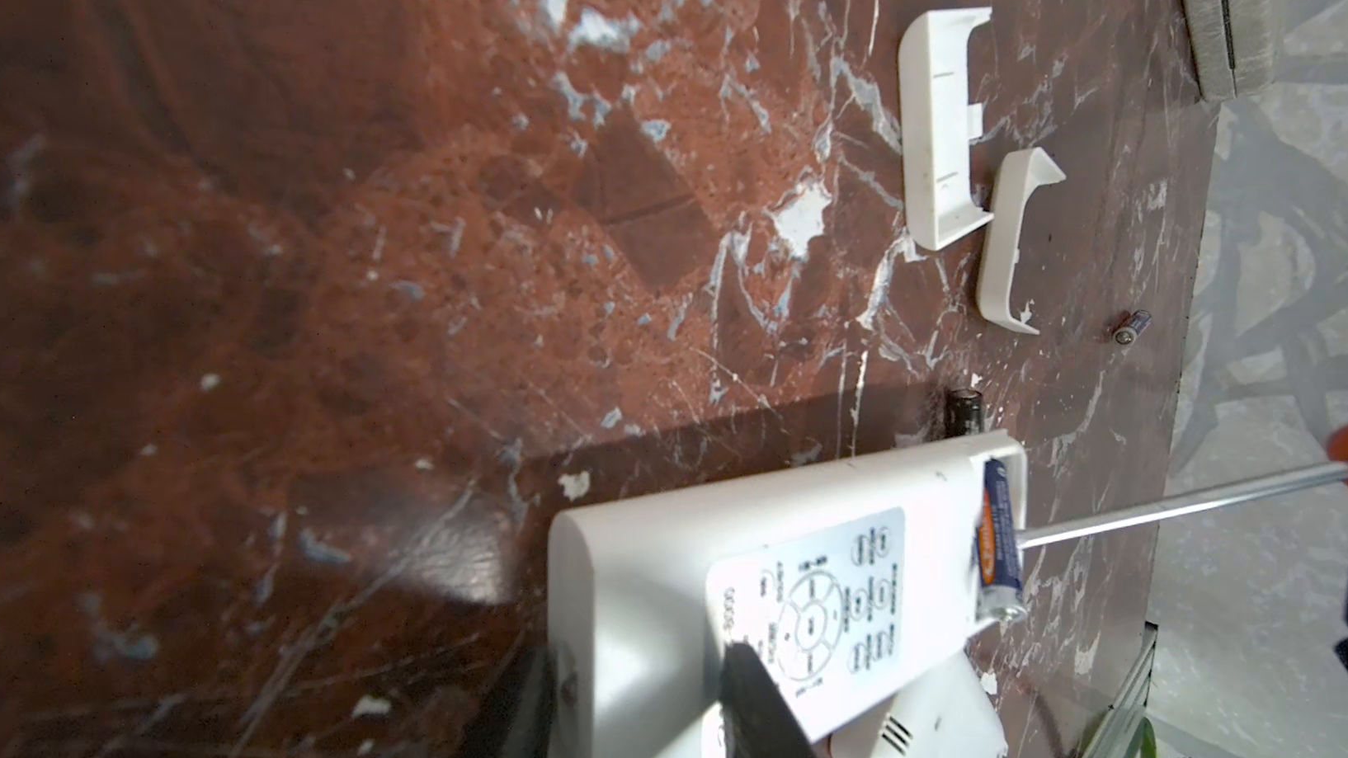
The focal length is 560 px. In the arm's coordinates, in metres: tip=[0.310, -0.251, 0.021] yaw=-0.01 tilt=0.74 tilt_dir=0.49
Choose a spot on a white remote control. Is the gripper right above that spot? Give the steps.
White remote control: at (747, 579)
Going straight down, the gripper lands at: (632, 681)
Offset right in the picture ≈ 0.019 m
Offset up in the picture ≈ 0.014 m
Picture right, in the arm's axes = (cos(yaw), sin(yaw)) = (cos(-0.01), sin(-0.01)) = (1.000, -0.010)
Picture up, in the arm's axes = (-sin(yaw), cos(yaw)) = (0.010, 1.000)
Move = offset right × picture right + offset up × picture up = 0.019 × (1.000, -0.010) + 0.014 × (0.010, 1.000) = (0.019, 0.014) m
Goal = tip + move = (0.310, -0.251) + (0.019, 0.014) = (0.329, -0.237) m
Length of the move = √(0.019² + 0.014²) = 0.024 m
Lined up (within 0.02 m)? 0.024 ≥ 0.02, so no
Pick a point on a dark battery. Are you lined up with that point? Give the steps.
Dark battery: at (963, 412)
Going straight down, the gripper lands at: (632, 681)
Offset right in the picture ≈ 0.145 m
Offset up in the picture ≈ 0.021 m
Picture right, in the arm's axes = (cos(yaw), sin(yaw)) = (cos(-0.01), sin(-0.01)) = (1.000, -0.010)
Picture up, in the arm's axes = (-sin(yaw), cos(yaw)) = (0.010, 1.000)
Move = offset right × picture right + offset up × picture up = 0.145 × (1.000, -0.010) + 0.021 × (0.010, 1.000) = (0.145, 0.020) m
Goal = tip + move = (0.310, -0.251) + (0.145, 0.020) = (0.455, -0.231) m
Length of the move = √(0.145² + 0.020²) = 0.146 m
Lined up (within 0.02 m)? 0.146 ≥ 0.02, so no
